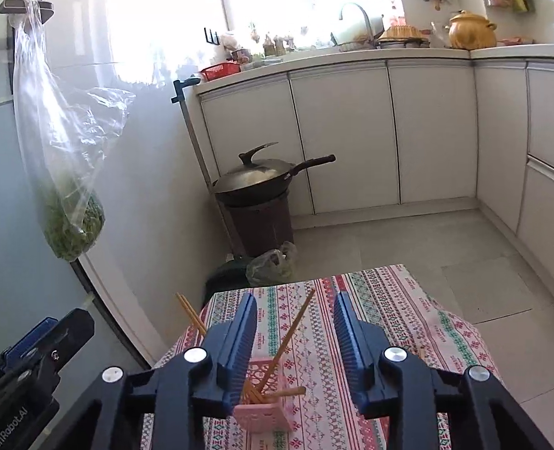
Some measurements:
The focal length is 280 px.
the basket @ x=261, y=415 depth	11.4 in
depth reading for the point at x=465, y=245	37.7 in
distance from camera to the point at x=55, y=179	9.9 in
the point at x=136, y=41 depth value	26.6 in
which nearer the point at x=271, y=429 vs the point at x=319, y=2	the point at x=271, y=429
